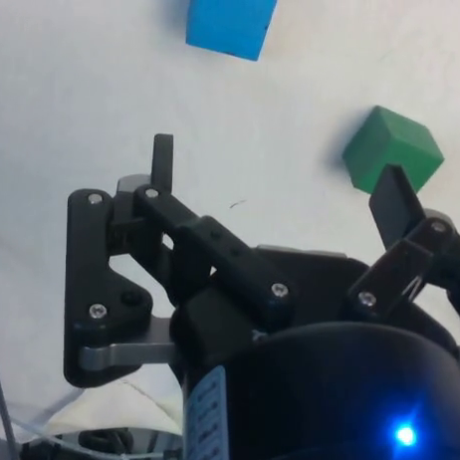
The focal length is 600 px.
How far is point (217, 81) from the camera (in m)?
0.468
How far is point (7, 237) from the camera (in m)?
0.569
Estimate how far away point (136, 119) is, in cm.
49.0
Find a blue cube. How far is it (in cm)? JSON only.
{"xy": [230, 27], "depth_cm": 39.1}
